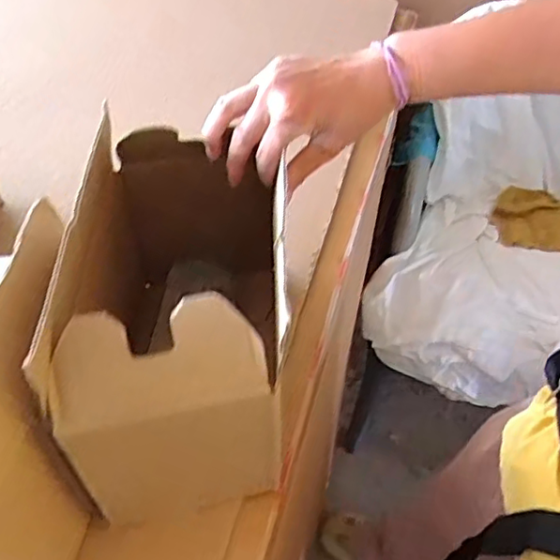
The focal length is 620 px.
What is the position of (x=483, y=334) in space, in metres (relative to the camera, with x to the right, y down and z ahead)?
(0.325, 0.087, 0.983)

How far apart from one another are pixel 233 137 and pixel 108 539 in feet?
0.99

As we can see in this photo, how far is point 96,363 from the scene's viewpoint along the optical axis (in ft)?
1.14

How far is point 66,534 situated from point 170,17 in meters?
1.00

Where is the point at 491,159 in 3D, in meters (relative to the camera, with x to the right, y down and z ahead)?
(0.381, -0.216, 1.091)

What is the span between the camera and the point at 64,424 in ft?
1.17

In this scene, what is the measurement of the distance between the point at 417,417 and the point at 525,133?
0.65 m

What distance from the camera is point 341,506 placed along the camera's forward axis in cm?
128.2

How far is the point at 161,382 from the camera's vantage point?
0.36 meters

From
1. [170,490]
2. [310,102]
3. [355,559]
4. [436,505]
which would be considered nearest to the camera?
[310,102]

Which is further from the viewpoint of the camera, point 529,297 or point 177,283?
point 529,297

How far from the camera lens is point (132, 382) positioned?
1.161ft

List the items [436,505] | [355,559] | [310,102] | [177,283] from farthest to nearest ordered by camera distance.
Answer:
[355,559]
[436,505]
[177,283]
[310,102]

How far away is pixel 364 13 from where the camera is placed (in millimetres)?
1050

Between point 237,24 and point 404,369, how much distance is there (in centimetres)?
70.5

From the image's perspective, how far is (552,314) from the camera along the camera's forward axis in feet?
3.27

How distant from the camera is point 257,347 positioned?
0.36 metres

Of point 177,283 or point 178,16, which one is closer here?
point 177,283

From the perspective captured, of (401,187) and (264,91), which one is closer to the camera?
(264,91)

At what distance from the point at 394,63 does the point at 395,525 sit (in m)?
1.09

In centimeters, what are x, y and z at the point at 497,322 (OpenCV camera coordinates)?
(35.3, 6.8, 99.6)

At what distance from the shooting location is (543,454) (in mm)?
477

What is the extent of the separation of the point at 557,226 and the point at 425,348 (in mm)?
376
